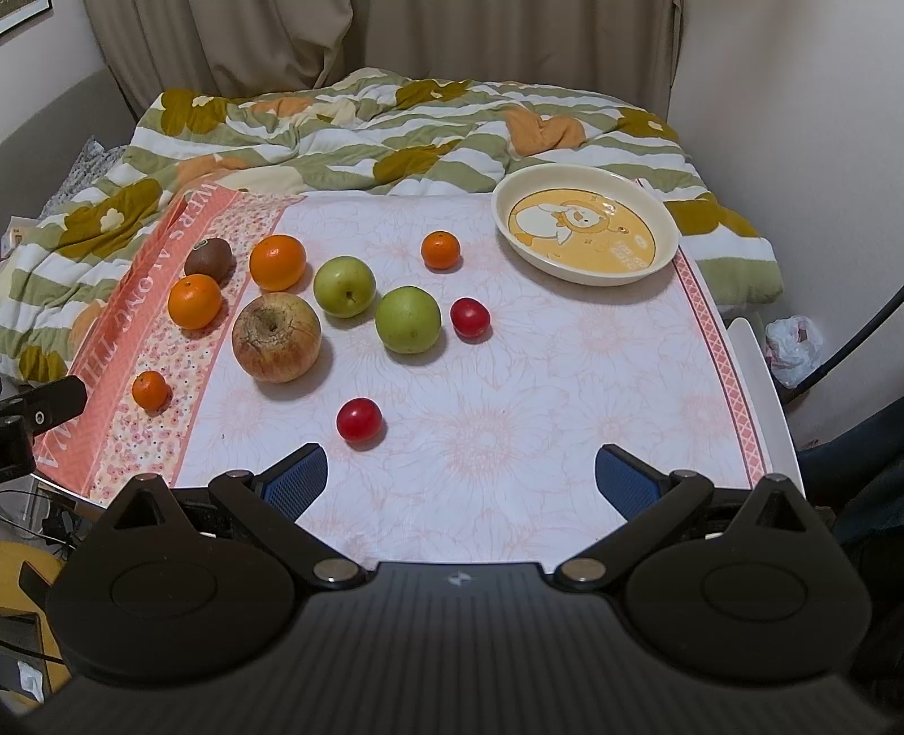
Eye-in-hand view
Q: After rotating the image 180 degrees, does the red fruit at (469, 315) appear to the left of the kiwi?
A: yes
Q: Which side should I shove the kiwi from, left or right, so it slides out of the frame across the closer side edge?
A: right
